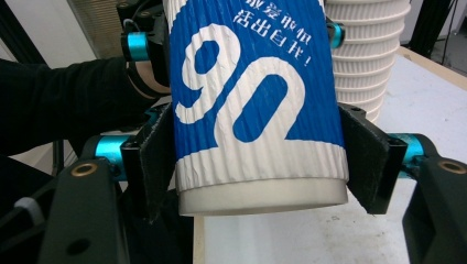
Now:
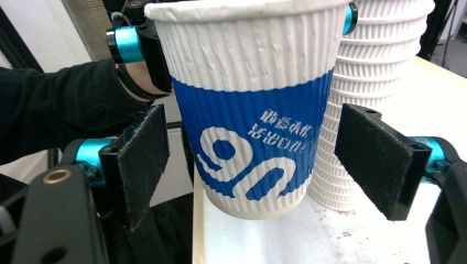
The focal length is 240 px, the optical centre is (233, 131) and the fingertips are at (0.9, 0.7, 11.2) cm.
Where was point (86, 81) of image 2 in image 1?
[96, 78]
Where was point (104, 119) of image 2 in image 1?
[111, 113]
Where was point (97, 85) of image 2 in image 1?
[107, 81]
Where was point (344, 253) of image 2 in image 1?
[332, 235]
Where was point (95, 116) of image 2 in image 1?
[103, 109]
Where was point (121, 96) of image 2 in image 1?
[130, 92]
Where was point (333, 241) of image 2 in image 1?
[322, 224]
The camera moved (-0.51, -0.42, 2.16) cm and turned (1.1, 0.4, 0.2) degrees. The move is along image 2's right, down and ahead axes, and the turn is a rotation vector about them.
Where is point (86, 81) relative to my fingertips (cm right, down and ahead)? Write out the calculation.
In image 1: (96, 78)
Lens distortion: small
With the camera's turn undone = (96, 78) rotated by (-1.1, -0.4, -0.2) degrees = (94, 83)
Parallax in x = 94 − 86 = 8 px, too small to triangulate
Depth by eye ≈ 27.6 cm
Right of the camera ≈ -17.1 cm
Down from the camera ≈ -5.8 cm
From the fingertips = (right, down, depth) − fingertips = (-17.1, -5.8, 27.6) − (0.9, 0.7, 11.2) = (-18.0, -6.5, 16.4) cm
Between the fingers? no
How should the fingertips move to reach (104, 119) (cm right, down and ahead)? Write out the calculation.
In image 1: (111, 113)
Lens distortion: small
With the camera's turn undone = (111, 113) rotated by (-1.1, -0.4, -0.2) degrees = (109, 118)
Parallax in x = 109 − 104 = 5 px, too small to triangulate
Depth by eye ≈ 29.4 cm
Right of the camera ≈ -16.0 cm
Down from the camera ≈ -1.5 cm
From the fingertips = (right, down, depth) − fingertips = (-16.0, -1.5, 29.4) − (0.9, 0.7, 11.2) = (-16.9, -2.2, 18.2) cm
Between the fingers? no
